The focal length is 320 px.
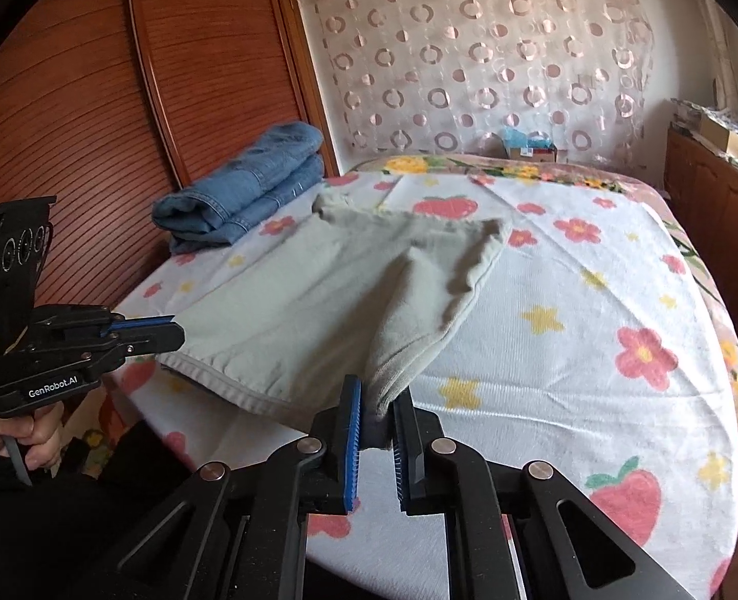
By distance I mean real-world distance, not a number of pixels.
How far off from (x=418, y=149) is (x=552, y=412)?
230.8cm

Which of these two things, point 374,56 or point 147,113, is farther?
point 374,56

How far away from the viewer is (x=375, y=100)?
6.617 ft

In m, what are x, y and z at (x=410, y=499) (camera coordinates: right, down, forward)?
(0.010, 0.047, 0.065)

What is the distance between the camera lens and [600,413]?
15.7cm

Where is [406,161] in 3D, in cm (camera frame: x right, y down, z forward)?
(17.7, -66.0, 144.8)

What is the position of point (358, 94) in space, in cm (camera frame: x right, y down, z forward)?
(-7.9, -149.3, 202.6)

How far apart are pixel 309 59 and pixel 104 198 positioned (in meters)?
1.988

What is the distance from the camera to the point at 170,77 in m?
0.691

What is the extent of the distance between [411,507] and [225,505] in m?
0.044

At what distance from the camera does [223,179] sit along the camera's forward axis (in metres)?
0.435

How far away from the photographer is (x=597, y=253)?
275 millimetres

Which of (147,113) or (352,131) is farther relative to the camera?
(352,131)

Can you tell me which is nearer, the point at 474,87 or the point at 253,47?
the point at 253,47

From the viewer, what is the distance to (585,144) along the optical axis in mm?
1576

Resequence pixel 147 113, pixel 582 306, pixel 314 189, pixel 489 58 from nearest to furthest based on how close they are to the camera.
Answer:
pixel 582 306 < pixel 314 189 < pixel 147 113 < pixel 489 58

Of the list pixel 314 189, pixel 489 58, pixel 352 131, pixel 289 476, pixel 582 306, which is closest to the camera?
pixel 289 476

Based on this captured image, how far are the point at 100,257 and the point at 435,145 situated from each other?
6.864ft

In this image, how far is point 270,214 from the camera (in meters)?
0.483

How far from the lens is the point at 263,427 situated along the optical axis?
198mm

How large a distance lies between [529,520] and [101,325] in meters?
0.217

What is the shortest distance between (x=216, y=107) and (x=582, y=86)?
2001 millimetres

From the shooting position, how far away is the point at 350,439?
0.267ft
